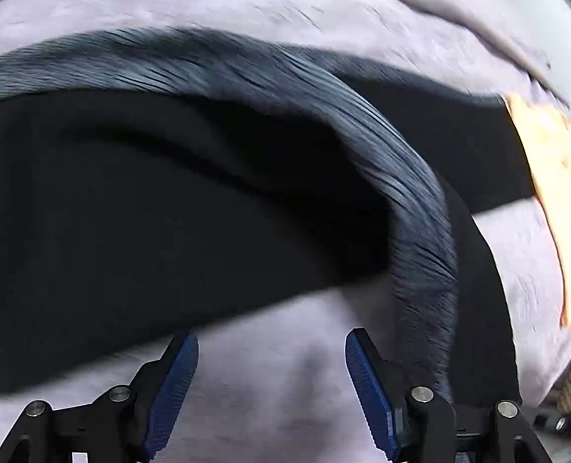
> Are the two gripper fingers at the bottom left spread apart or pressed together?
Spread apart.
> Is it point [324, 390] or point [79, 152] that's closer to the camera?
Between point [324, 390] and point [79, 152], the one closer to the camera is point [79, 152].
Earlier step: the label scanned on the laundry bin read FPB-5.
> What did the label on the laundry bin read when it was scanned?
FPB-5.
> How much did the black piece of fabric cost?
Can't tell from the photo.
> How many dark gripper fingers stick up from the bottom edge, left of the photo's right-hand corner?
Two.
